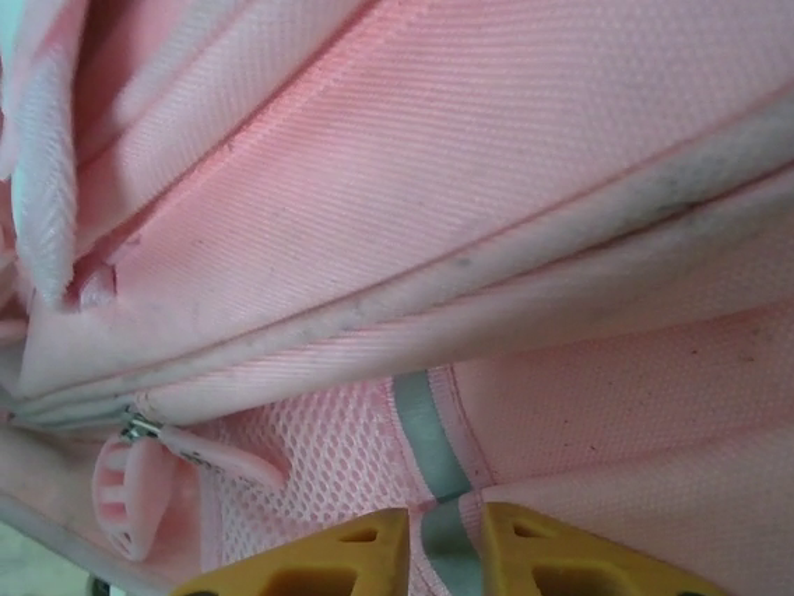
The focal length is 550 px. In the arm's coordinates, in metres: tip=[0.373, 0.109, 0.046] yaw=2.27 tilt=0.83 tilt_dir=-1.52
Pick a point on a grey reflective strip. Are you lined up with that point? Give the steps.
Grey reflective strip: at (417, 413)
Spot straight below the gripper: (448, 531)
Offset right in the picture: about -0.003 m
Offset up in the picture: about 0.020 m
Picture right, in the arm's axes = (cos(yaw), sin(yaw)) = (cos(2.27), sin(2.27)) = (-0.644, 0.765)
Picture up, in the arm's axes = (-sin(yaw), cos(yaw)) = (-0.765, -0.644)
Move = offset right * picture right + offset up * picture up = -0.003 * (-0.644, 0.765) + 0.020 * (-0.765, -0.644) = (-0.013, -0.015) m
Goal = tip + move = (0.373, 0.109) + (-0.013, -0.015) = (0.360, 0.094) m
Length of the move = sqrt((-0.013)^2 + (-0.015)^2) = 0.01985 m
Lined up (within 0.02 m)? 0.01985 < 0.02, so yes
